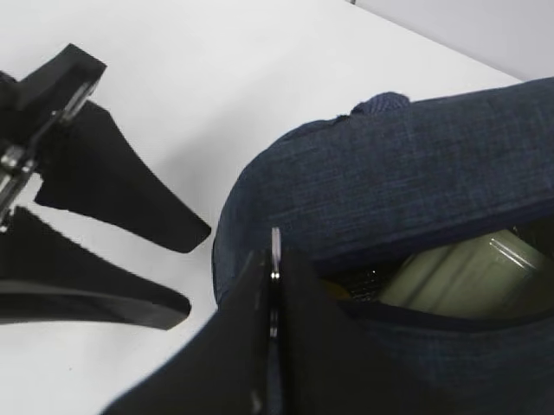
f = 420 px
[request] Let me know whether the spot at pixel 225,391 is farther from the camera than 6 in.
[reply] No.
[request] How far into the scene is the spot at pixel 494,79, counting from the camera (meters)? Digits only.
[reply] 0.481
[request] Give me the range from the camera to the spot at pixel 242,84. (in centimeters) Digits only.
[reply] 45.3
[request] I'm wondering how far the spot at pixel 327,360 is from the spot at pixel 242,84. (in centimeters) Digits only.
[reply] 41.2
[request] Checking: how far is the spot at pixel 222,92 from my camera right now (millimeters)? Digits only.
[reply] 444
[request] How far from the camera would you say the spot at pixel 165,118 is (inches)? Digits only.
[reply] 16.6
